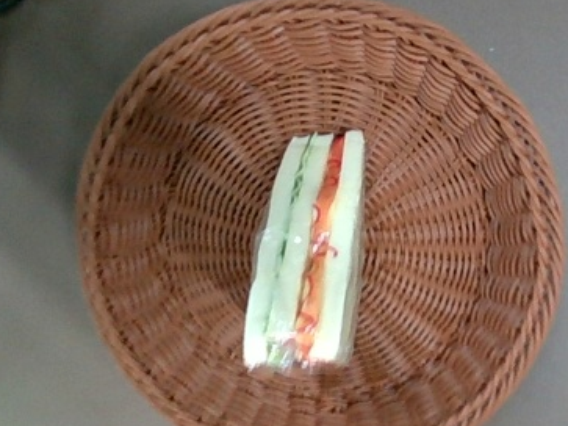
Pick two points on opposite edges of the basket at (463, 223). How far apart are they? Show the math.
Physical span ≈ 28.4 cm
Opposite edges: (82, 253), (561, 219)
Apparent span = √((561 − 82)² + (253 − 219)²) = 480 px
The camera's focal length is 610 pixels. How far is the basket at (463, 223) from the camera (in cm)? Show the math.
Depth = focal length × physical span / apparent span = 610 × 28.4 / 480 = 36.1 cm
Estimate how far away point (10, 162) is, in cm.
41.7
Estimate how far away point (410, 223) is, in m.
0.39
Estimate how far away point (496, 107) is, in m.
0.33
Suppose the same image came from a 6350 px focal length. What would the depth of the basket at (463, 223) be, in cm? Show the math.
Depth = focal length × physical span / apparent span = 6350 × 28.4 / 480 = 375.7 cm
